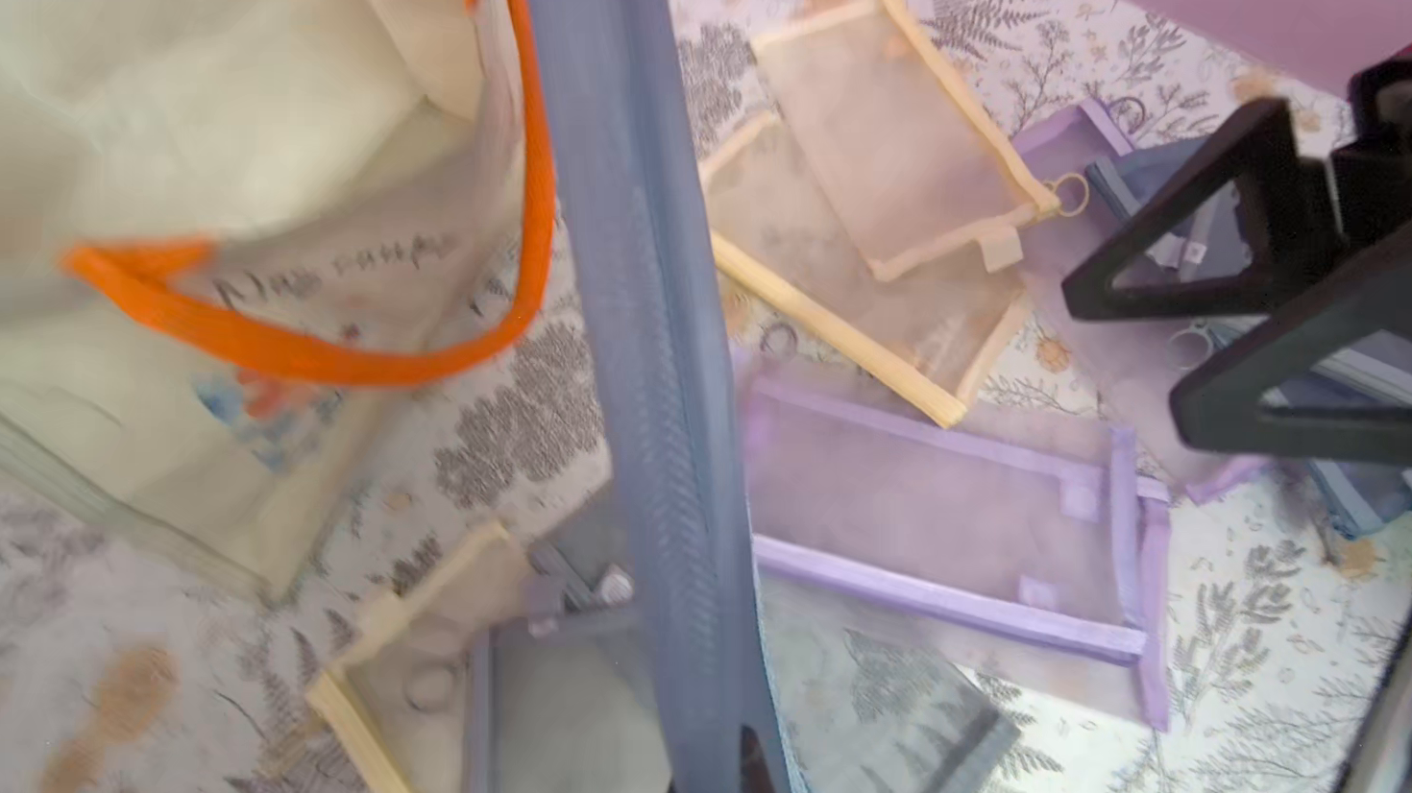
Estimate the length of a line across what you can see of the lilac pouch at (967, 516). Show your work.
Physical size: about 12.9 cm
Edge pixels: (927, 647), (1001, 408)
Apparent size = sqrt((1001 - 927)^2 + (647 - 408)^2) = 250 px
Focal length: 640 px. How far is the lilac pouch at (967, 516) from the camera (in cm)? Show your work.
Distance = focal length * physical size / apparent size = 640 * 12.9 / 250 = 33.0 cm
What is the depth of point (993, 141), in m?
0.40
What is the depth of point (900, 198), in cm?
39.6
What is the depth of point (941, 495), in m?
0.35
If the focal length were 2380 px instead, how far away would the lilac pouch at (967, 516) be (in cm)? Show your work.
Distance = focal length * physical size / apparent size = 2380 * 12.9 / 250 = 122.8 cm
